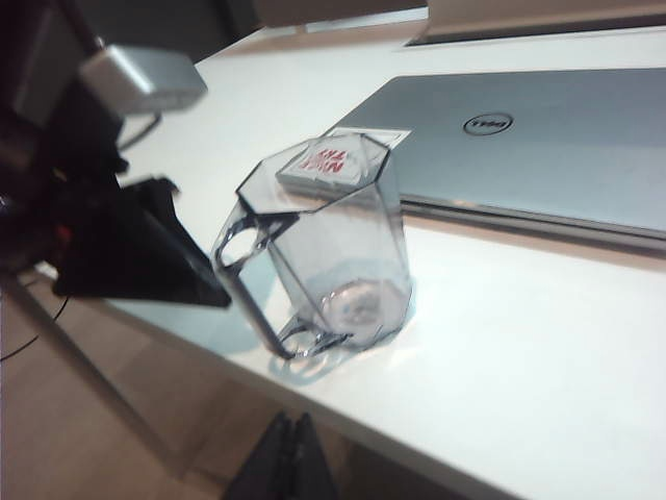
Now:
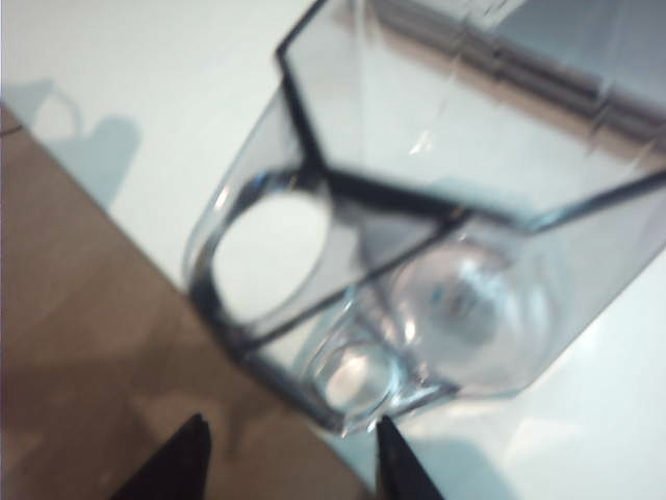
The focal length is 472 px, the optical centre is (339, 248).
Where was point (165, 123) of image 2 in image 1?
hidden
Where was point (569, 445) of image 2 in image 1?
[418, 355]
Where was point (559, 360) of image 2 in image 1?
[410, 322]
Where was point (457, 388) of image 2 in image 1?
[361, 346]
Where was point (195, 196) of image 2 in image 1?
hidden
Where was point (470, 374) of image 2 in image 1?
[367, 339]
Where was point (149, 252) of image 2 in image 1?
[178, 330]
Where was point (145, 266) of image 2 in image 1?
[177, 338]
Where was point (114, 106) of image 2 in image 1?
hidden
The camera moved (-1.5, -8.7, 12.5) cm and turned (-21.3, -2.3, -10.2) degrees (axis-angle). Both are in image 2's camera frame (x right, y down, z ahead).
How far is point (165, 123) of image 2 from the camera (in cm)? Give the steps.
Match in image 1: hidden, so can't triangulate
Depth ≈ 24.4 cm
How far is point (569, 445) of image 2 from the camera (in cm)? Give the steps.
Match in image 1: (418, 355)
Lens distortion: small
Without the rotation = (418, 355) rotated by (21.3, 2.3, 10.2) degrees = (432, 192)
Parallax in y = 192 − 445 = -253 px
Pixels from centre = 192 − 248 = -56 px
Depth = (focal length × move down − pixels from centre × move ahead) / parallax = (472 × (-8.7) − (-56) × 12.5) / (-253) = (-4106.4 − (-700)) / (-253) = -3406.4 / (-253) = 13.5 cm
